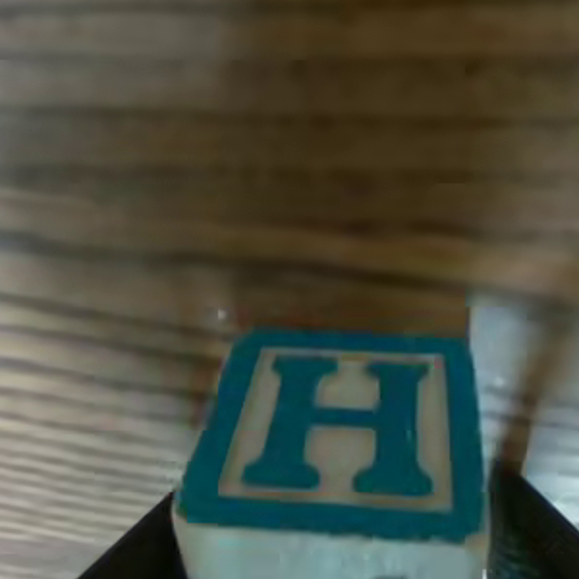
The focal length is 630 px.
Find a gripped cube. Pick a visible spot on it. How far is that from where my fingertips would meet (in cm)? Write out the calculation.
Where the fingertips would meet: at (337, 507), depth ≈ 9.5 cm
Gripped cube: at (330, 527), depth ≈ 5.7 cm
Ahead = object depth − fingertip depth = 5.7 − 9.5 = -3.8 cm
Right of the fingertips ≈ 0.0 cm
Down from the fingertips ≈ -1.1 cm
Straight-line distance = √(ahead² + right² + down²) = √((-3.8)² + 0.0² + (-1.1)²) = 4.0 cm
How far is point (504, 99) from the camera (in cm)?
6.2
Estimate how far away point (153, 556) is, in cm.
6.6
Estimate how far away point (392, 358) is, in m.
0.075
